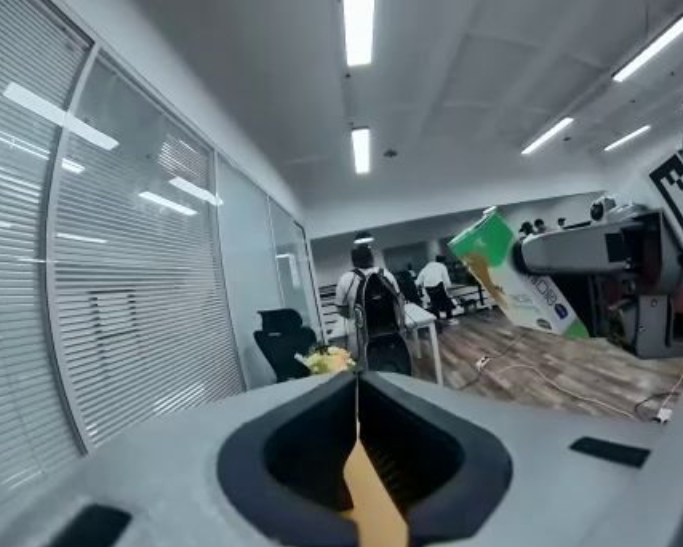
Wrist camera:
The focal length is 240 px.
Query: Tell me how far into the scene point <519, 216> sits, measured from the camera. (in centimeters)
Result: about 472.9 cm
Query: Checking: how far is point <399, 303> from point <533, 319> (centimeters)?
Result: about 179.9 cm
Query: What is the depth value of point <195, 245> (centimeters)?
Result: about 133.0 cm
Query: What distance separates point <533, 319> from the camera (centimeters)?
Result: about 15.9 cm
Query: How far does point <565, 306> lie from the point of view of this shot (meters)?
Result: about 0.136 m
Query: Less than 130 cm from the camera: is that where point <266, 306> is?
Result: nope
